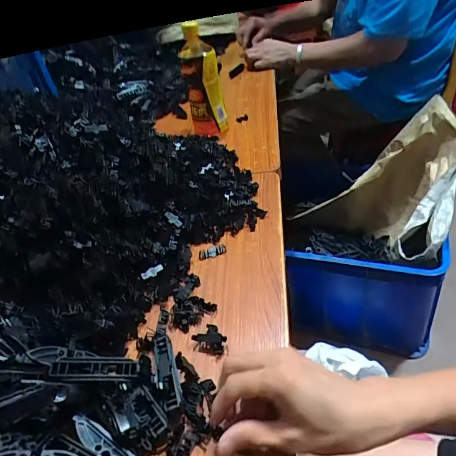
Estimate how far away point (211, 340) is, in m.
0.367
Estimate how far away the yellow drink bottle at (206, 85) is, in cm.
69.9
